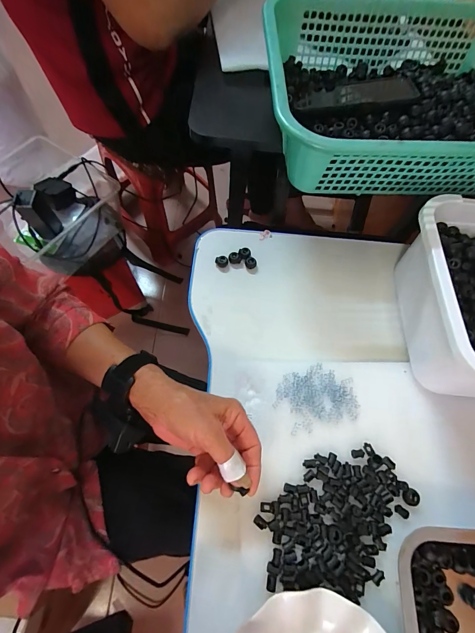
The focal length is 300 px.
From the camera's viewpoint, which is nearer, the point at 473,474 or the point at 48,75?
the point at 473,474

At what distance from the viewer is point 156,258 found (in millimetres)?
1224

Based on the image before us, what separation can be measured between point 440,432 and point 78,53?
0.913 m

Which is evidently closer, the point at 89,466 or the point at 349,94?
the point at 89,466

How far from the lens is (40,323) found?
0.345 meters

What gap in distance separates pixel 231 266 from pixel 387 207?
0.397 metres

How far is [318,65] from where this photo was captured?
0.484 meters

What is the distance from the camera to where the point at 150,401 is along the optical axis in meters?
0.303

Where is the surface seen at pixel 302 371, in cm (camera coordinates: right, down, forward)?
(8.6, 7.2, 39.4)

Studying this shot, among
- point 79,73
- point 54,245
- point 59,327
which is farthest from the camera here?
point 54,245

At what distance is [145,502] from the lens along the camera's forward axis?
0.414 m

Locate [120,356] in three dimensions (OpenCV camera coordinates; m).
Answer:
(-0.129, 0.044, 0.333)

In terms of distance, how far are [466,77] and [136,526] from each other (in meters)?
0.821

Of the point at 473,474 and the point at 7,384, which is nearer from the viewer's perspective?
the point at 7,384

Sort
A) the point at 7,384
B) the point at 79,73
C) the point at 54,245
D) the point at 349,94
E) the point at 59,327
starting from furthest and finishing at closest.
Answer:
the point at 54,245
the point at 79,73
the point at 349,94
the point at 59,327
the point at 7,384

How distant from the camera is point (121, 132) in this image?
741 millimetres

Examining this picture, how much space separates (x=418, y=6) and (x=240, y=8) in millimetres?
306

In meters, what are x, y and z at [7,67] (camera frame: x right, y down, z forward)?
(-0.789, -0.852, 1.029)

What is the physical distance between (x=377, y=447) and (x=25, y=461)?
1.270 ft

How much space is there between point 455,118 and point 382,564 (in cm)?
54.6

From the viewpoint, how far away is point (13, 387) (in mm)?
300

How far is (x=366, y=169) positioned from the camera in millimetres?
351

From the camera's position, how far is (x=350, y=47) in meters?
0.456
